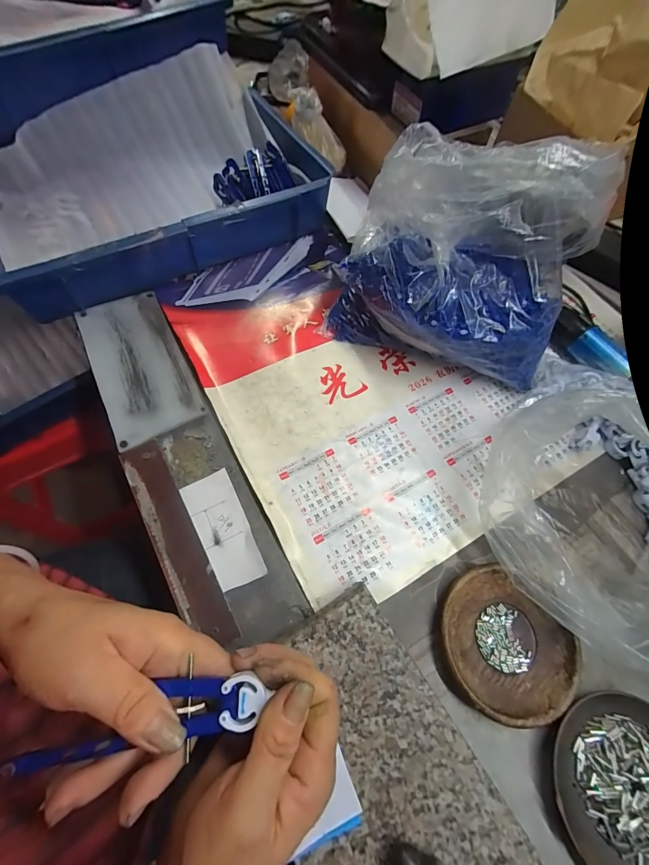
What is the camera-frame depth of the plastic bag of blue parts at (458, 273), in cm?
34.2
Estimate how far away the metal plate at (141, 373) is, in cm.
39.2
